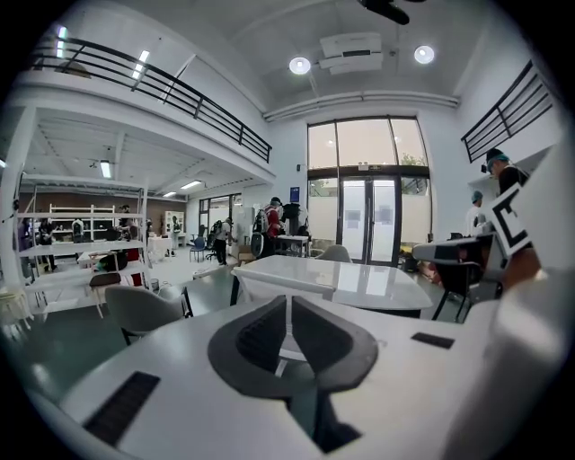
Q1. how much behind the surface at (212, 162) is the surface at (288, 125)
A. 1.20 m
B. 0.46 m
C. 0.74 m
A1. A

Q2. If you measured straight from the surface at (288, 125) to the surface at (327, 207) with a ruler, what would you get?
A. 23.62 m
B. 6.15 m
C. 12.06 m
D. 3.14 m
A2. D

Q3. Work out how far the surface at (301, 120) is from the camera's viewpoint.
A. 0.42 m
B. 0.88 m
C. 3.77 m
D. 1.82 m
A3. C

